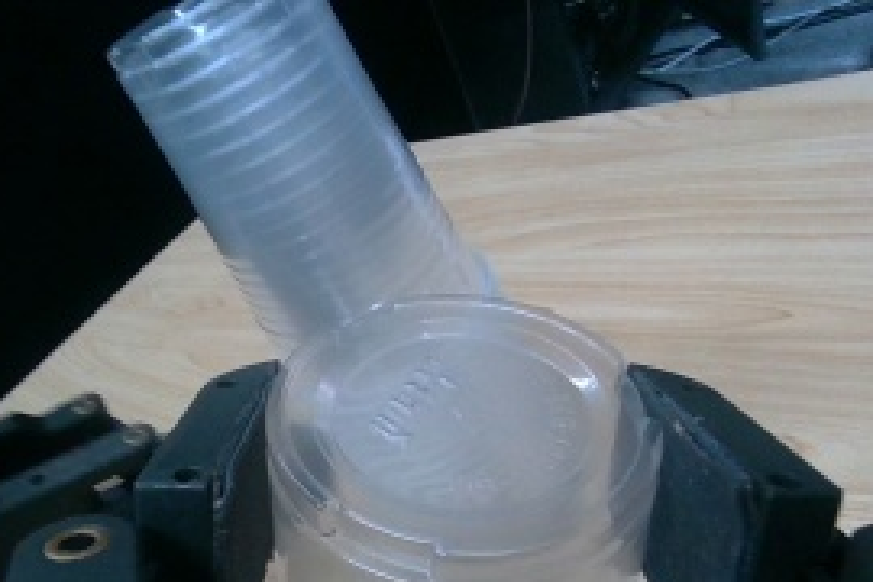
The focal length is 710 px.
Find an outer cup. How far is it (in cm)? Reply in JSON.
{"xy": [463, 444], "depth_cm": 9.1}
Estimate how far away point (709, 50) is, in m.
1.79
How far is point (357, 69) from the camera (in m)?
0.17
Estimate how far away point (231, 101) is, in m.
0.15
